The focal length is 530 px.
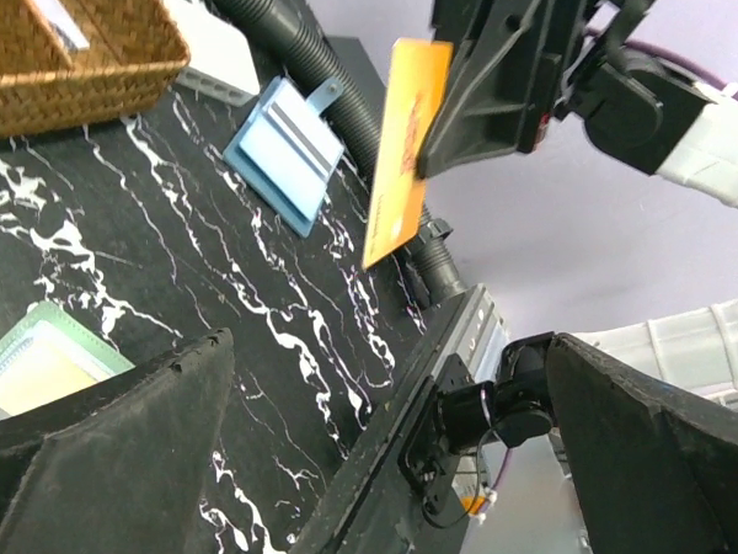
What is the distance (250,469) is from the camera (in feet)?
1.160

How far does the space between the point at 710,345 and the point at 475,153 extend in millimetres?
290

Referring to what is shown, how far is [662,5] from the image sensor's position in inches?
22.65

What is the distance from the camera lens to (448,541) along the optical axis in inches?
19.61

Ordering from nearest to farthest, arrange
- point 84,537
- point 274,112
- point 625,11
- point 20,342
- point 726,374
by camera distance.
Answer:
point 84,537 < point 20,342 < point 625,11 < point 726,374 < point 274,112

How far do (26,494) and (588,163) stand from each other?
0.712 metres

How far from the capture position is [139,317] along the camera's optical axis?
33.2cm

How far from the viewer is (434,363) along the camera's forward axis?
611 mm

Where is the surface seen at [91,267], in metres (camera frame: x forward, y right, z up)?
(0.320, -0.162, 0.005)

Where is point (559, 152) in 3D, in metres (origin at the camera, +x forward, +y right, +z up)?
(0.683, 0.250, 0.163)

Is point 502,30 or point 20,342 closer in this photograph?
point 502,30

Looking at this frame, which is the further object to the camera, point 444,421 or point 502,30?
point 444,421

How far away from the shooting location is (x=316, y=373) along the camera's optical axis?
0.443 m

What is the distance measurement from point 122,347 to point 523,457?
562 mm

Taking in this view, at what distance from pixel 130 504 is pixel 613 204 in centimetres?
70.8

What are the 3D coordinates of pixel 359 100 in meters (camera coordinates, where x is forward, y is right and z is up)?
(0.604, -0.009, 0.200)

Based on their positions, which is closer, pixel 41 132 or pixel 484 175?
pixel 41 132

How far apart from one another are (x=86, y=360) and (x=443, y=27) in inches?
9.60

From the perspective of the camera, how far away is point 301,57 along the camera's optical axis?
0.569 meters

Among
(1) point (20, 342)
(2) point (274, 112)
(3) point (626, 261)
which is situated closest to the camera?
(1) point (20, 342)

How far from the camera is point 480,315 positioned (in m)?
0.774

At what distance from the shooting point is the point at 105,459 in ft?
0.285

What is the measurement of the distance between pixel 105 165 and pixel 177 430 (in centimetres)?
29.2
